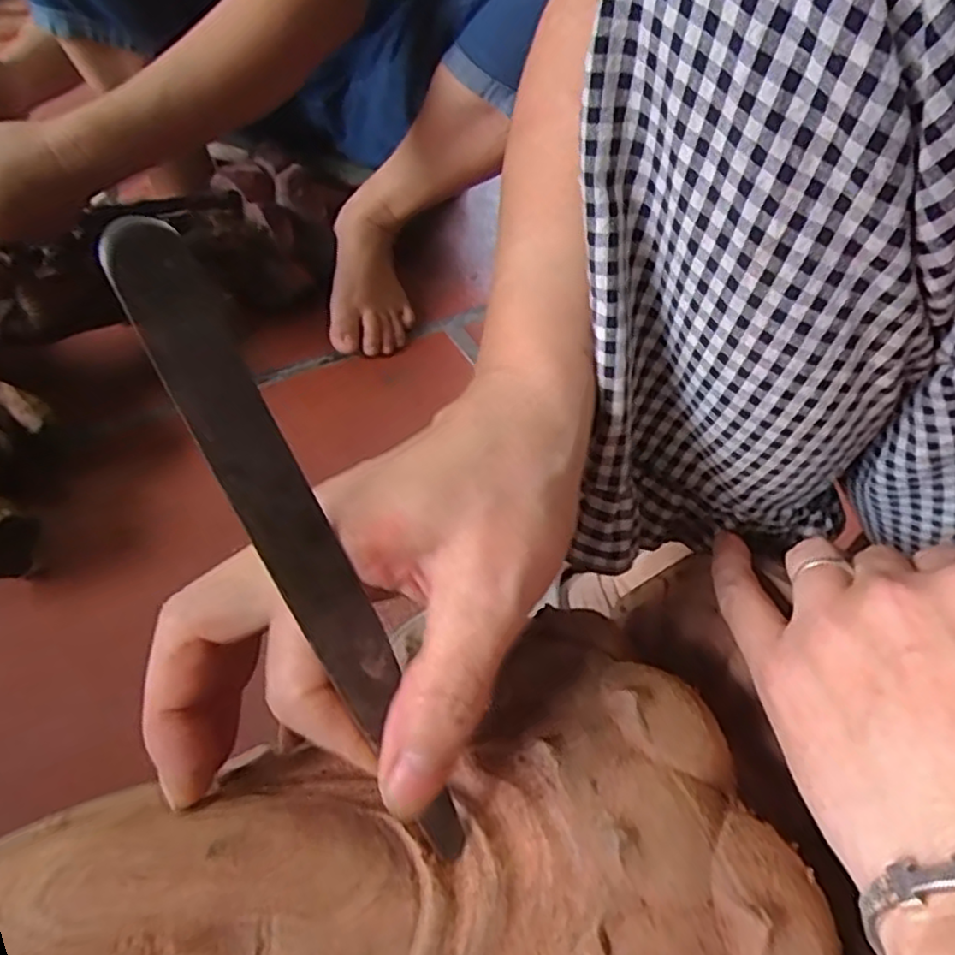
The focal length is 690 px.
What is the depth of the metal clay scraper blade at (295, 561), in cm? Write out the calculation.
Endpoints: (124, 215), (462, 846)
True span ≈ 17.7 cm
Span in pixels = √((462 - 124)² + (846 - 215)²) = 716 px
Depth = focal length × true span / span in pixels = 690 × 17.7 / 716 = 17.1 cm
